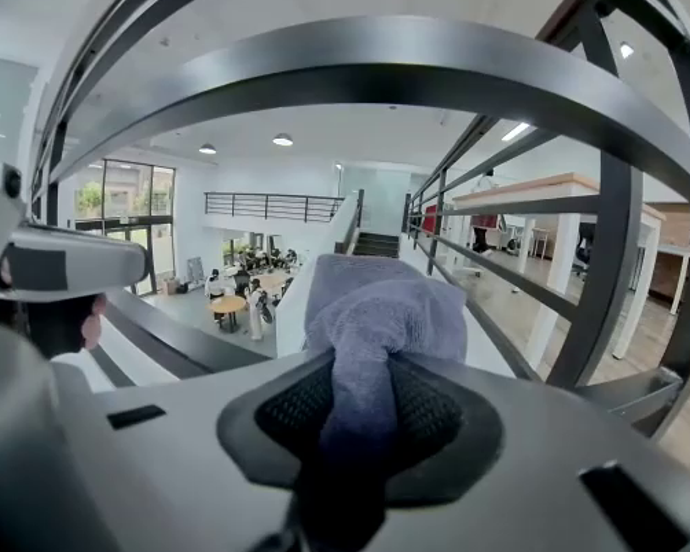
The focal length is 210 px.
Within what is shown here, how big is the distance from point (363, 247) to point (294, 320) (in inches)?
132.91

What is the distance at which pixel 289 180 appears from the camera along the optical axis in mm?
6653

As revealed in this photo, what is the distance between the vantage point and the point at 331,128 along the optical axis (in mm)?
5524

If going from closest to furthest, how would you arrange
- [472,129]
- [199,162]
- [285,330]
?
[472,129]
[285,330]
[199,162]

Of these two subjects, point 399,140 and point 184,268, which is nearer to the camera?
point 399,140

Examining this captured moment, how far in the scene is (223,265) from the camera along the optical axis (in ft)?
30.63

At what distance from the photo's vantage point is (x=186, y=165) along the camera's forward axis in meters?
6.24

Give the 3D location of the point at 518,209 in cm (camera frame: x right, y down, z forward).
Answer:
(50.0, -18.1, 46.6)

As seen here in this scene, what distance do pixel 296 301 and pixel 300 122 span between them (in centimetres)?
594.4

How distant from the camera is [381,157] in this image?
561.7 centimetres

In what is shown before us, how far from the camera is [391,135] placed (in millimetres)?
5267

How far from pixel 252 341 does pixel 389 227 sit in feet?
19.34

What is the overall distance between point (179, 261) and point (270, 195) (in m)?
4.45

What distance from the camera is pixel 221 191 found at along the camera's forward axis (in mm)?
7338

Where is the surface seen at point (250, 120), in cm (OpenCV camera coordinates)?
(-324.1, -507.1, 552.8)

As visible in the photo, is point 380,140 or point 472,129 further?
point 380,140

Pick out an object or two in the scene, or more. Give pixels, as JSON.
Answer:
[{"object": "wide bar", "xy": [399, 54]}, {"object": "cloth", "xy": [374, 316]}]

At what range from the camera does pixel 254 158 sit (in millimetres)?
6726
